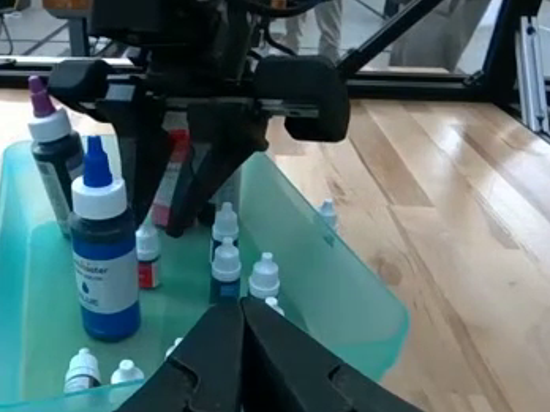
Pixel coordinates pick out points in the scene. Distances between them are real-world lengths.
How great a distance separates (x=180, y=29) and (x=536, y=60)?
59.2cm

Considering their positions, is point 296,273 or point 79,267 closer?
point 79,267

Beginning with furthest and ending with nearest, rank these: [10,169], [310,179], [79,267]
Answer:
[310,179] → [10,169] → [79,267]

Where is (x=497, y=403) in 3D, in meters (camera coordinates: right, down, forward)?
(0.115, 0.104, 0.279)

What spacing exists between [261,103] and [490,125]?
47.8cm

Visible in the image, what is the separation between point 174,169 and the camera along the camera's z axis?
1.127 feet

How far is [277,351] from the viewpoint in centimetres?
7.9

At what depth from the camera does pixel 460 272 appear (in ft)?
1.263

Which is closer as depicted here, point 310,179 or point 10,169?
point 10,169

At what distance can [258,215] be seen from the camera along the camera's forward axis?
14.89 inches

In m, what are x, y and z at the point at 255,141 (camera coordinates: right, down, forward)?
(-0.012, -0.037, 0.300)

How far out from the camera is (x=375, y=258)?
389 mm

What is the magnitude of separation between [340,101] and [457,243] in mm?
190

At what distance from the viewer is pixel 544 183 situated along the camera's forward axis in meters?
0.534

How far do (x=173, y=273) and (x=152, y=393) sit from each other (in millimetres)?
291

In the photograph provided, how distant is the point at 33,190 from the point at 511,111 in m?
0.626

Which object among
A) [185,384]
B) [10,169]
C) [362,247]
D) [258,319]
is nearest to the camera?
[185,384]

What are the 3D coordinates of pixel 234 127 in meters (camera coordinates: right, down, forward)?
(-0.023, -0.043, 0.286)

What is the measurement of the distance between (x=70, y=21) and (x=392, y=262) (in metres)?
1.637

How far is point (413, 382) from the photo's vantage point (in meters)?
0.285

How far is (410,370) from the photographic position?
293 mm

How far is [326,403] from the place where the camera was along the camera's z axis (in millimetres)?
64
